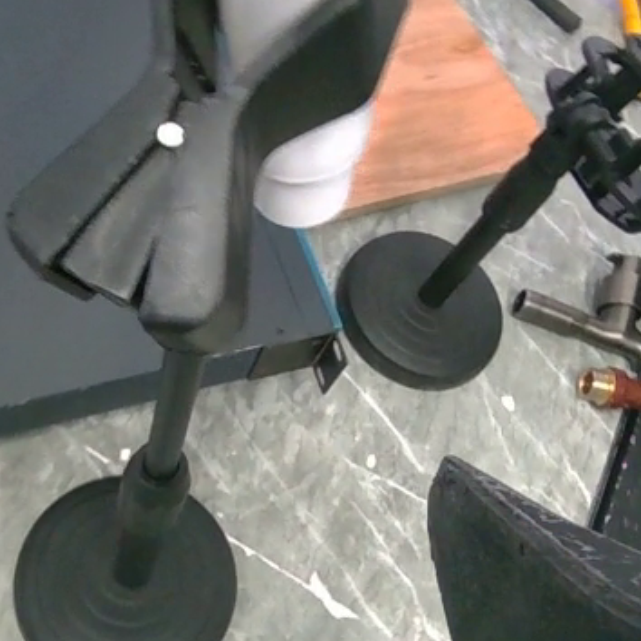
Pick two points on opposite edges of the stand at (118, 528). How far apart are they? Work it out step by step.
Actual size: about 9.3 cm
Opposite edges: (26, 542), (210, 515)
Apparent size = sqrt((210 - 26)^2 + (542 - 515)^2) = 186 px
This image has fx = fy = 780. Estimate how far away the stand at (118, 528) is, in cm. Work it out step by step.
Distance from the camera = focal length * actual size / apparent size = 780 * 9.3 / 186 = 39.0 cm
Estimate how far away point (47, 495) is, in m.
0.409
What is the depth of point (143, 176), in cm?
12.7
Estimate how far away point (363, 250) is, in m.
0.504
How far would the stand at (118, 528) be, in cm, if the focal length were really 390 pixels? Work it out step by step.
Distance from the camera = focal length * actual size / apparent size = 390 * 9.3 / 186 = 19.5 cm
